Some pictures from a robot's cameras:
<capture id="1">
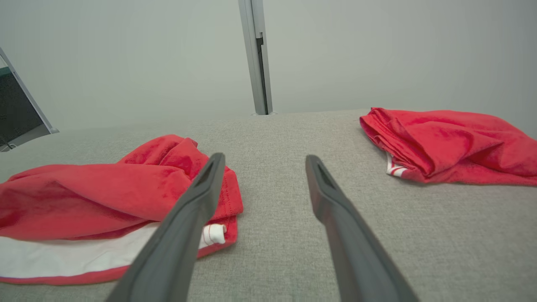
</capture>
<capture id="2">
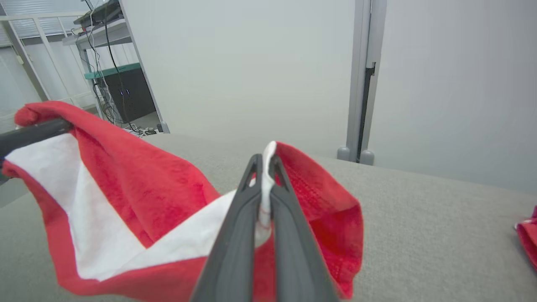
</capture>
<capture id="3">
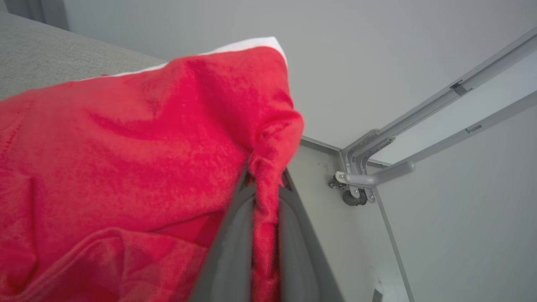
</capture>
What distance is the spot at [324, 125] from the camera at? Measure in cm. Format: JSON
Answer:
{"estimate_cm": 77}
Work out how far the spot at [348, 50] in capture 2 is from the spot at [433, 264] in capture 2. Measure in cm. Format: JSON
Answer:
{"estimate_cm": 52}
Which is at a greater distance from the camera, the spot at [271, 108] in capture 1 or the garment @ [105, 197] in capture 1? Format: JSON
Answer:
{"estimate": "spot at [271, 108] in capture 1"}
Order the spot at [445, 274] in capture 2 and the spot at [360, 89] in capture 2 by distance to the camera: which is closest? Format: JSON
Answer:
{"estimate": "spot at [445, 274] in capture 2"}
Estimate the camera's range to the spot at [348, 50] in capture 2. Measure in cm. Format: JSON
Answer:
{"estimate_cm": 55}
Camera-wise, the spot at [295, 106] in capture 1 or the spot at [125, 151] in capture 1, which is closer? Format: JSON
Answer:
{"estimate": "spot at [125, 151] in capture 1"}
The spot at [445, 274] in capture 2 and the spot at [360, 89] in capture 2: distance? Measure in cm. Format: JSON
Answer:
{"estimate_cm": 50}
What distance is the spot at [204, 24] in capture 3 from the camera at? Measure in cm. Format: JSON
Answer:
{"estimate_cm": 46}
